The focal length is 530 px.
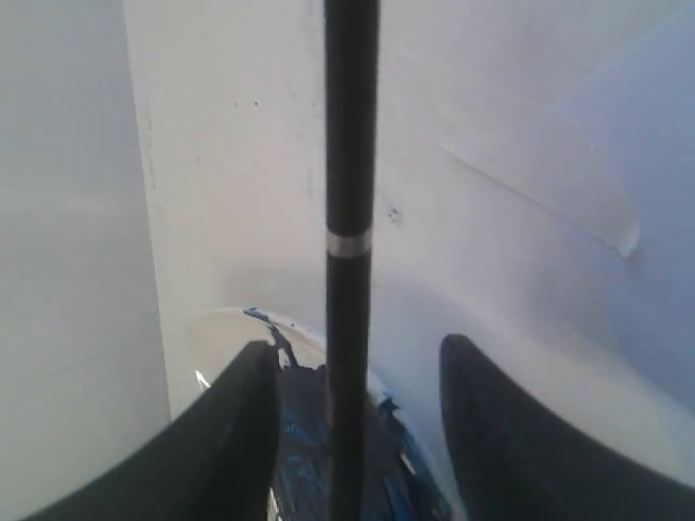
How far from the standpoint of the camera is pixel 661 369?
4.12 inches

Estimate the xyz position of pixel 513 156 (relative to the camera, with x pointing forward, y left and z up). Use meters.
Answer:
(0.123, -0.038, 0.018)

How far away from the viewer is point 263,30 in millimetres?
211

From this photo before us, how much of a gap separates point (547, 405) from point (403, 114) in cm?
8.5

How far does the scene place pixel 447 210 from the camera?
145 mm

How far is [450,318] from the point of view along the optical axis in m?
0.155

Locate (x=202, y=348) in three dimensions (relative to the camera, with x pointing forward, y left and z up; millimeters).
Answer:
(336, 90, -70)

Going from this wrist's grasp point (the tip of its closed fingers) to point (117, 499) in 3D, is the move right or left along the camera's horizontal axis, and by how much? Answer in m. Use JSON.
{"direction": "left", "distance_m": 0.029}

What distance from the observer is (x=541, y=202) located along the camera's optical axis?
11.9 centimetres

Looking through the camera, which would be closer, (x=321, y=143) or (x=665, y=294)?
(x=665, y=294)

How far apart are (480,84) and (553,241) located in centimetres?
4.0

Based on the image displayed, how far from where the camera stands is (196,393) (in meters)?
0.459

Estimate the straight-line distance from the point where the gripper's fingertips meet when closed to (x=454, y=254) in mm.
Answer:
48

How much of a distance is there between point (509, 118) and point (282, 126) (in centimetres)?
11.4

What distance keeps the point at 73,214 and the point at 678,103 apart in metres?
0.506

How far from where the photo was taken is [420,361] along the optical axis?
172 millimetres

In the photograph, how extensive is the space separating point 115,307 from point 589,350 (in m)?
0.538

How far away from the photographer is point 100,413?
62.0cm

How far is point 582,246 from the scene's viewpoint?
0.371 feet

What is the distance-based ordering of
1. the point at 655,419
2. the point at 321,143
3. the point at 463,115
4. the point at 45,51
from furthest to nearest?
the point at 45,51
the point at 321,143
the point at 463,115
the point at 655,419

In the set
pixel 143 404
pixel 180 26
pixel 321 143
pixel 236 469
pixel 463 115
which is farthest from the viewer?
pixel 143 404

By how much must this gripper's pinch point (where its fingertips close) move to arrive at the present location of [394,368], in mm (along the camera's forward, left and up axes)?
(65, -15, -12)

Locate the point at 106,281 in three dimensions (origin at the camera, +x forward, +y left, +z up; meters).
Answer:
(0.545, 0.243, -0.045)

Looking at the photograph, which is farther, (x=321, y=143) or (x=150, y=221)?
(x=150, y=221)

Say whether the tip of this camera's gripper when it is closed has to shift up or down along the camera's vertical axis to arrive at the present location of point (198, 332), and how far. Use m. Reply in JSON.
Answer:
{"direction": "down", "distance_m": 0.024}

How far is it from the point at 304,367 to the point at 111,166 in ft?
1.136
